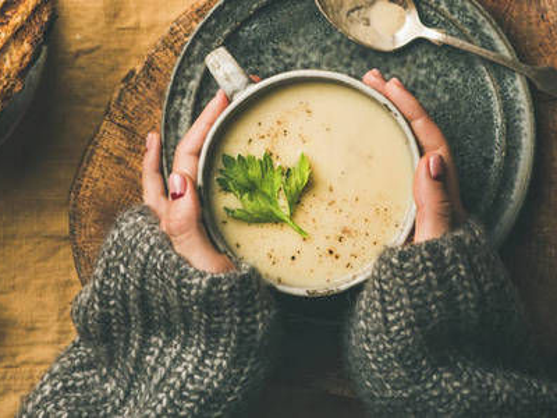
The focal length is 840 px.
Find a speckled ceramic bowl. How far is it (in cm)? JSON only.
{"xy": [245, 101], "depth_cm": 41.7}
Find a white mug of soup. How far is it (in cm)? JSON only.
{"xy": [334, 187], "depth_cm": 41.9}
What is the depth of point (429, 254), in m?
0.414
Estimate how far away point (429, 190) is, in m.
0.407
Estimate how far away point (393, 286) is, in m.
0.416
